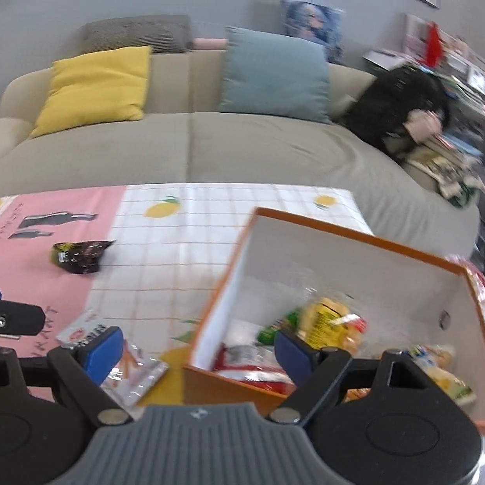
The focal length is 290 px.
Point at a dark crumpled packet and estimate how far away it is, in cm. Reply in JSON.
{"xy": [84, 254], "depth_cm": 40.7}
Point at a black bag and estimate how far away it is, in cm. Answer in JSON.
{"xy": [395, 105], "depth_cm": 75.3}
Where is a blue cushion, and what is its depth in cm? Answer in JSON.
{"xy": [275, 74], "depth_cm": 94.9}
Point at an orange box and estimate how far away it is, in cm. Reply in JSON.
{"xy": [321, 230], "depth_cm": 31.5}
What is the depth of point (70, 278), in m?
0.407
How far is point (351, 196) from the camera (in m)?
0.609
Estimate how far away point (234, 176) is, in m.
0.653
